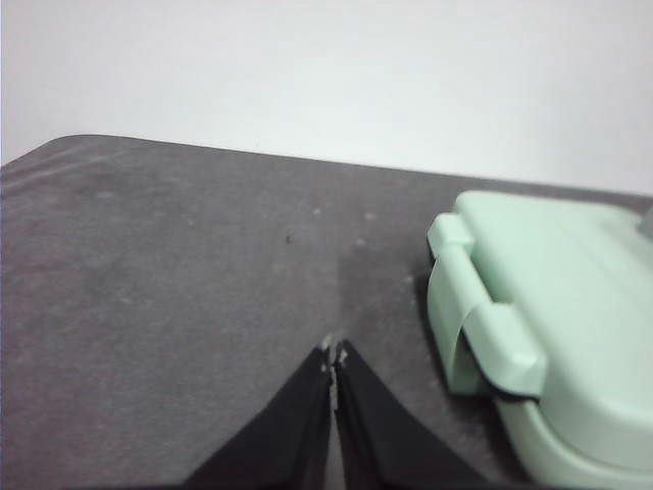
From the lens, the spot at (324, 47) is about 646 millimetres away.
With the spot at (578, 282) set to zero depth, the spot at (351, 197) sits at 312 millimetres.
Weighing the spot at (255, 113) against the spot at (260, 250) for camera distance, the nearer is the spot at (260, 250).
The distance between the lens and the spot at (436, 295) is 341 millimetres.
